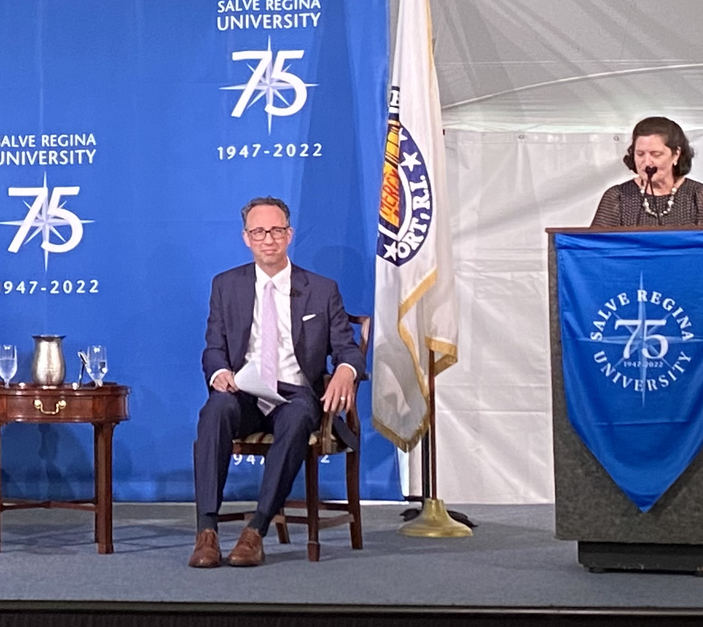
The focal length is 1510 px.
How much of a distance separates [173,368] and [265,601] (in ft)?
5.98

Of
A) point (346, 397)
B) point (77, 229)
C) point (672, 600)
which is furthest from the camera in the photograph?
point (77, 229)

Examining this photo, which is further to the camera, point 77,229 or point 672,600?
point 77,229

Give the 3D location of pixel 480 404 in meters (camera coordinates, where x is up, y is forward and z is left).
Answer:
(-0.34, 5.90, -0.49)

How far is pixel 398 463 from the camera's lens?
218 inches

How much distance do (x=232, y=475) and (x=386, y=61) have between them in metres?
1.58

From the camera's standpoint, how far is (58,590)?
3.81 m

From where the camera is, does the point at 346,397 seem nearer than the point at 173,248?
Yes

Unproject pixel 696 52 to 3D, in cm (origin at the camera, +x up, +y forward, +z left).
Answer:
(100, 583, -130)

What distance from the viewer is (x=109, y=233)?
5.38 m

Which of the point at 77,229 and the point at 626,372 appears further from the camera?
the point at 77,229

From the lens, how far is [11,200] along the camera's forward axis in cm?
534

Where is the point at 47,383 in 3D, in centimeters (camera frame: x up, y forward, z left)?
(-22, 473, 96)

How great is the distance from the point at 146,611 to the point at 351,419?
1.16m

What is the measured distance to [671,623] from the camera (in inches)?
146

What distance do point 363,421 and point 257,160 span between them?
1.00 m

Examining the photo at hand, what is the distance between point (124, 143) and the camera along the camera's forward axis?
540cm

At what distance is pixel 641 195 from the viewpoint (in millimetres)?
4525

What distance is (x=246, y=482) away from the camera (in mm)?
5398

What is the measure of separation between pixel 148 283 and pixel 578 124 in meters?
1.86

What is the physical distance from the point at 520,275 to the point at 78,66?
188 cm

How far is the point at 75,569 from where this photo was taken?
164 inches

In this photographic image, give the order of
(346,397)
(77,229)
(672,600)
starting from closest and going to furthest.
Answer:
(672,600) < (346,397) < (77,229)
